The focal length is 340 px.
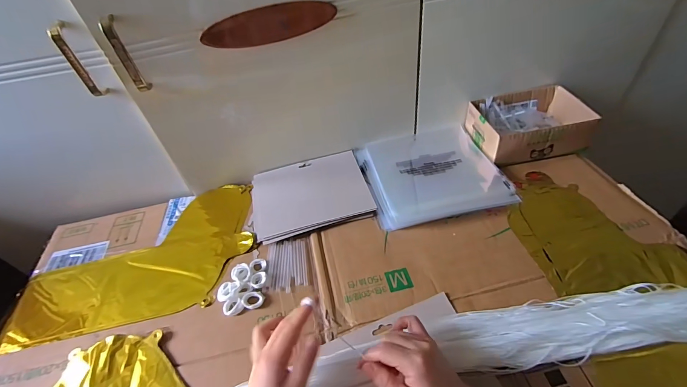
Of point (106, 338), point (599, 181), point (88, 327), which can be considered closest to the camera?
point (106, 338)

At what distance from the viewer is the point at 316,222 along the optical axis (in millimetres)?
575

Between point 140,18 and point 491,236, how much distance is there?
1.955 feet

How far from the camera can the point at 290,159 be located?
2.287ft

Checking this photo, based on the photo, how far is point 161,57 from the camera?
1.652 ft

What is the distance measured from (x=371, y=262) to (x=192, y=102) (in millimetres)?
401

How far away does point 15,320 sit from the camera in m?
0.515

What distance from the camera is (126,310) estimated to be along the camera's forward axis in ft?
1.650

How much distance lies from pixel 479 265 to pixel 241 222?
0.394 metres

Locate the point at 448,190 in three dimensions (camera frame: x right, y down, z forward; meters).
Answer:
(0.178, -0.005, 0.577)

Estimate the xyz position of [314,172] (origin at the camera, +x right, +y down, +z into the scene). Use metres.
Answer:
(-0.055, -0.040, 0.651)

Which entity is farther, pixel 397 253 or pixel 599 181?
pixel 599 181

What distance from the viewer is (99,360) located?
43.9cm

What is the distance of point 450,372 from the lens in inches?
14.03

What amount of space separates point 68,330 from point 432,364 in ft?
1.714

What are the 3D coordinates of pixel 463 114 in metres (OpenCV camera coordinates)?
(0.245, -0.161, 0.693)

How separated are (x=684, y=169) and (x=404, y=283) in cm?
109.2

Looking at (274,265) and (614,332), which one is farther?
(274,265)

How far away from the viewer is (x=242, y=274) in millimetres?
509

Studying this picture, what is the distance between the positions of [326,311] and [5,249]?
79.2 cm

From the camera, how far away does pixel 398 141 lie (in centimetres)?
70.1

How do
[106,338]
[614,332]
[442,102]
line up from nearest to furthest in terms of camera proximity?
[614,332]
[106,338]
[442,102]

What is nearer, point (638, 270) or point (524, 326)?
point (524, 326)
